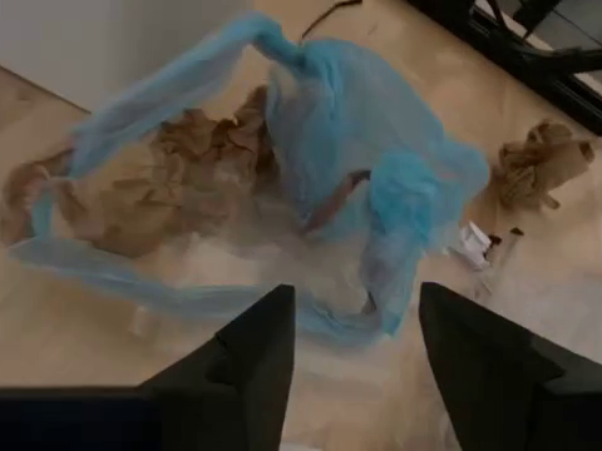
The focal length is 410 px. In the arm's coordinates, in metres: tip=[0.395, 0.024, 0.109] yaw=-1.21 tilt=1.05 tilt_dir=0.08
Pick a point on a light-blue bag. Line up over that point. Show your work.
Light-blue bag: pixel (351, 123)
Going straight down, the gripper lands at: (245, 395)
Offset right in the picture ~ 0.013 m
Offset up in the picture ~ 0.105 m
Picture right, in the arm's axes = (cos(yaw), sin(yaw)) = (cos(-1.21), sin(-1.21)) = (0.353, -0.936)
Picture up, in the arm's axes = (-sin(yaw), cos(yaw)) = (0.936, 0.353)
Move = offset right * picture right + offset up * picture up = 0.013 * (0.353, -0.936) + 0.105 * (0.936, 0.353) = (0.103, 0.025) m
Goal = tip + move = (0.395, 0.024) + (0.103, 0.025) = (0.498, 0.049) m
Distance to move = sqrt(0.103**2 + 0.025**2) = 0.106 m
Already lined up (within 0.02 m)? 0.106 >= 0.02, so no
